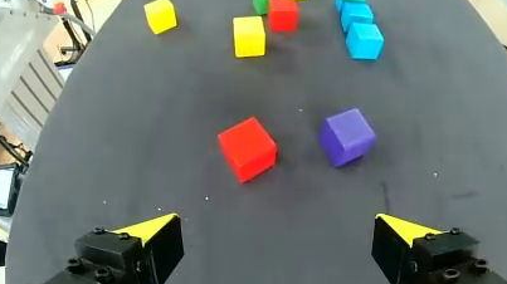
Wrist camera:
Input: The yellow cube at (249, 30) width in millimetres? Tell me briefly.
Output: Looks like 29 millimetres.
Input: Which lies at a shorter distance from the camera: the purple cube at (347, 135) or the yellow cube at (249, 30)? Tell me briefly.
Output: Going with the purple cube.
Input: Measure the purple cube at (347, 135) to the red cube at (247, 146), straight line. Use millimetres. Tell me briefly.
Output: Close to 71 millimetres.
